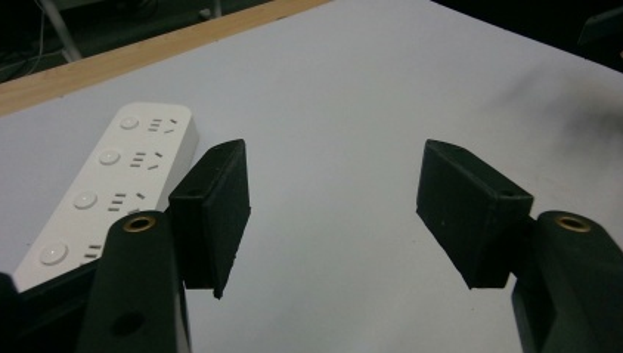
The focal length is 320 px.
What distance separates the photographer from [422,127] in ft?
1.18

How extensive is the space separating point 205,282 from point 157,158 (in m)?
0.21

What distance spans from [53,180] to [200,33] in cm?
32.2

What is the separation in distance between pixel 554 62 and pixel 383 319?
0.49 meters

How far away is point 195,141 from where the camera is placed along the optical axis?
313mm

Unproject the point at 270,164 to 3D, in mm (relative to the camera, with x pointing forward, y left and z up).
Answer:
(309, 39, 11)

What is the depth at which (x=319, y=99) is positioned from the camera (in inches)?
15.00

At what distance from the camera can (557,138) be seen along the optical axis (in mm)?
362

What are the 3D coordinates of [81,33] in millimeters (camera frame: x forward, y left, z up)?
(1743, 1256, 784)

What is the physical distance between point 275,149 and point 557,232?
10.68 inches

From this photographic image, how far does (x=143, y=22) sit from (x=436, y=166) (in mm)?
2226

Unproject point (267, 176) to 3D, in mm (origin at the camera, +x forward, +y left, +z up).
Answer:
(298, 40, 0)

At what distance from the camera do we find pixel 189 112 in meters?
0.30

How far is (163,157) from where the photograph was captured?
0.865 feet

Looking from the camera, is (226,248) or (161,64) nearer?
(226,248)

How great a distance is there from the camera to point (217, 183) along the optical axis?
82 millimetres

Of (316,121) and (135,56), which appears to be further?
(135,56)

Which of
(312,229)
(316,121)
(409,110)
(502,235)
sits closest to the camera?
(502,235)

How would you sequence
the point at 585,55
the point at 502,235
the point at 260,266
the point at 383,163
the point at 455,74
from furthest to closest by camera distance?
the point at 585,55 > the point at 455,74 > the point at 383,163 > the point at 260,266 > the point at 502,235

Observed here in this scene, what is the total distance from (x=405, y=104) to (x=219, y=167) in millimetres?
338

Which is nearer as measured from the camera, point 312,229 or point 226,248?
point 226,248

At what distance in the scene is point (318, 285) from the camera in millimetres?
234

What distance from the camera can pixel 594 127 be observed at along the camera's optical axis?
0.38m
